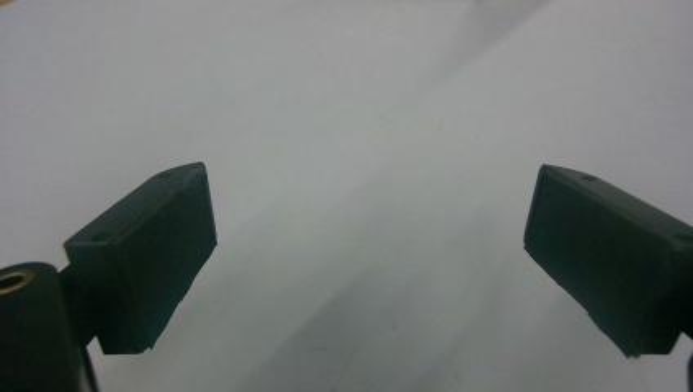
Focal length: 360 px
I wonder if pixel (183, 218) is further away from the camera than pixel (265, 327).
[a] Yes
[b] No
[b] No
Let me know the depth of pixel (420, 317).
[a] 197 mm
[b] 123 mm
[b] 123 mm
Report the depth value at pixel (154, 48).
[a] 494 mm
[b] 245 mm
[b] 245 mm
